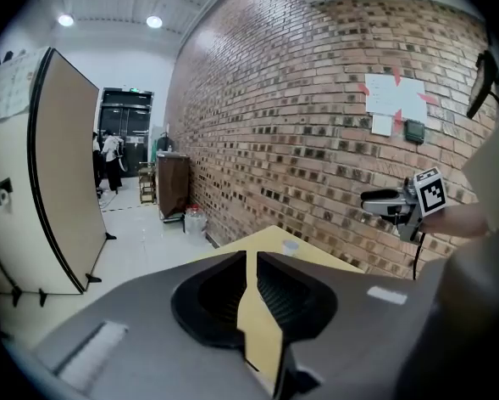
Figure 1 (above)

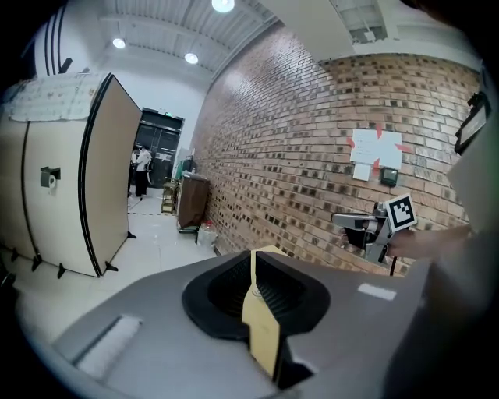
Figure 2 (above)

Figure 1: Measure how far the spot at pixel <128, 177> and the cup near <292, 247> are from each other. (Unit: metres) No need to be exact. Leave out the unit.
5.2
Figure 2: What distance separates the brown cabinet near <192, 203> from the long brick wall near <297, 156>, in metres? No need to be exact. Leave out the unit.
1.7
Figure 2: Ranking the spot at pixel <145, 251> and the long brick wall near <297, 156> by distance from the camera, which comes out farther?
spot at pixel <145, 251>
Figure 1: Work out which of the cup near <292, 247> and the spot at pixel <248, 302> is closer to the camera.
spot at pixel <248, 302>
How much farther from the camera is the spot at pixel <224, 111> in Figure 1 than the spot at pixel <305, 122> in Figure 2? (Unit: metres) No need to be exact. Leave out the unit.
0.3
